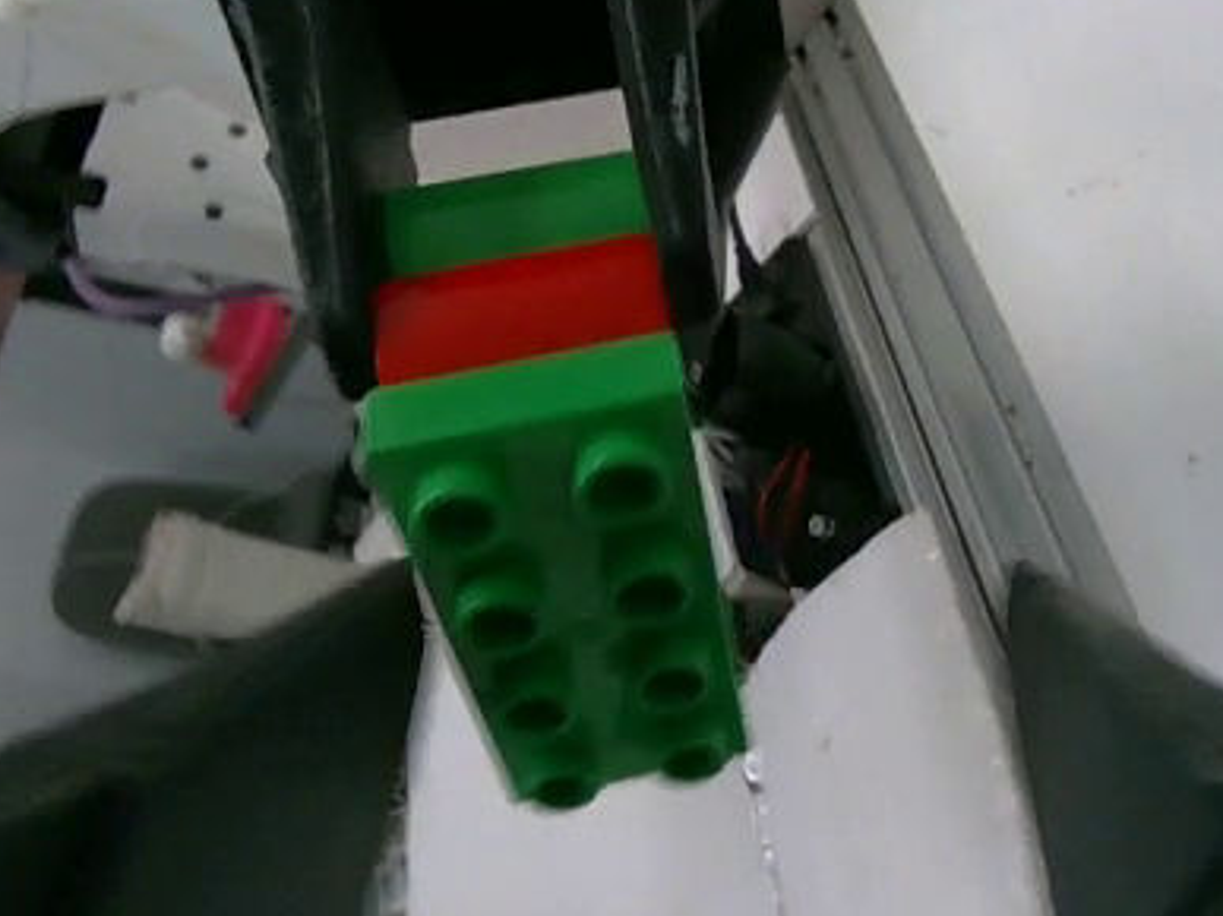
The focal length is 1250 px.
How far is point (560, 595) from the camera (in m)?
0.131
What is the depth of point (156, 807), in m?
0.083
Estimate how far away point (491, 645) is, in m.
0.131
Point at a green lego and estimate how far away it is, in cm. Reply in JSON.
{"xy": [538, 481], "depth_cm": 12.2}
